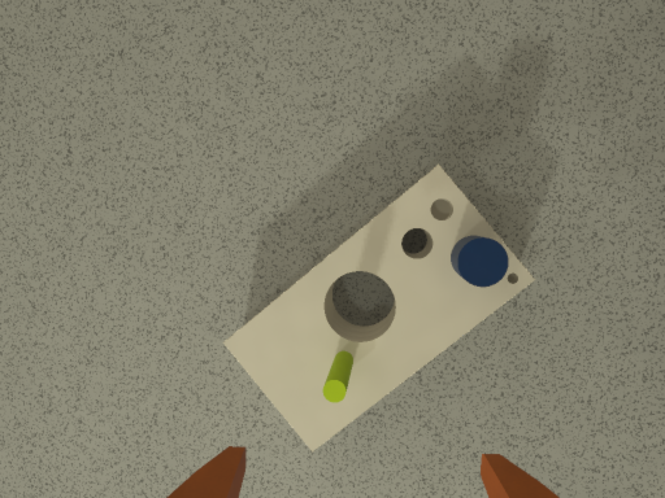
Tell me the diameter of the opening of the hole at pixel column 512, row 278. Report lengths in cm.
0.8 centimetres
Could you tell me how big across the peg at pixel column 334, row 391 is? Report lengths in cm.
1.4 centimetres
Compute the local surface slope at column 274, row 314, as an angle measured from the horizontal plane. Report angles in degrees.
0 deg
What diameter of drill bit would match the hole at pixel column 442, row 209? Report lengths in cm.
1.6 centimetres
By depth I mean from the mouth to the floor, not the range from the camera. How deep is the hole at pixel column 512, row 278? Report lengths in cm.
1.2 centimetres
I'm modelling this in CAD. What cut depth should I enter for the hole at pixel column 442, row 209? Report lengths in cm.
1.6 centimetres
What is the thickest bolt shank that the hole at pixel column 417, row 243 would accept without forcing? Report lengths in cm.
2.2 centimetres
